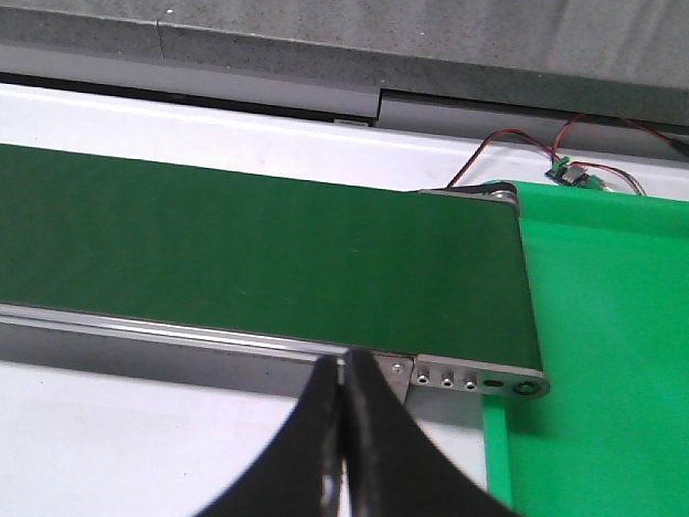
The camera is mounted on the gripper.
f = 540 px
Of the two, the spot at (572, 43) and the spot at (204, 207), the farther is the spot at (572, 43).
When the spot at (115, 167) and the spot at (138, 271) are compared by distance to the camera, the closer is the spot at (138, 271).
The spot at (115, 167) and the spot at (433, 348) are 0.277 m apart.
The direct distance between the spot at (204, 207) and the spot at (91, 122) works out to 0.263 m.
